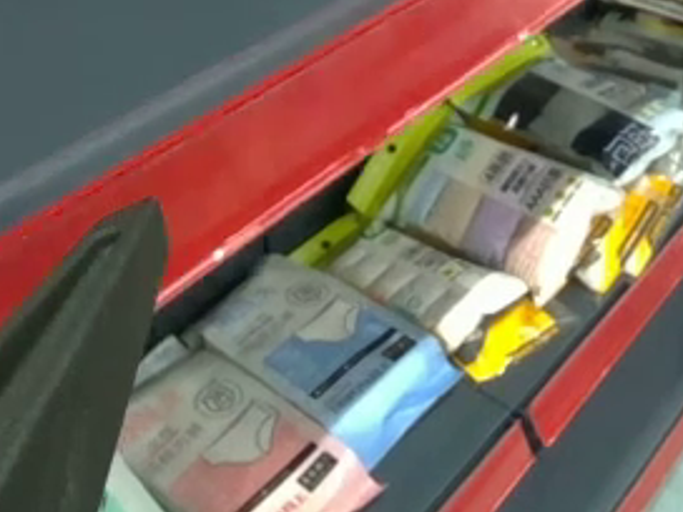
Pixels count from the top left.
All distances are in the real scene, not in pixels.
Kindly provide the distance between point (x=64, y=473) and point (x=116, y=237).
3.8 centimetres
Kindly provide the distance between point (x=681, y=11) and point (x=139, y=66).
98.2 centimetres
Kindly provide the distance between point (x=242, y=16) and point (x=279, y=84).
3.4 centimetres
